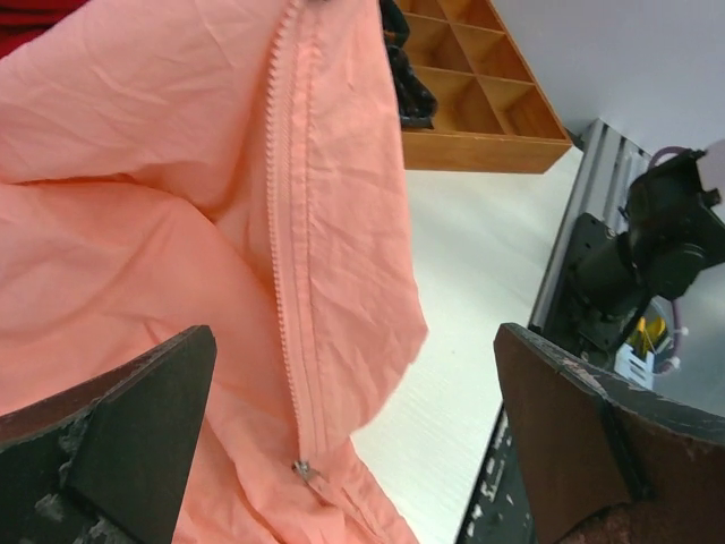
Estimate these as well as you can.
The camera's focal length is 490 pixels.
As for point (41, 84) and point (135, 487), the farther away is point (41, 84).
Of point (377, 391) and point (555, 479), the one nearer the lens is point (555, 479).
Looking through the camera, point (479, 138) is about 18 inches away.
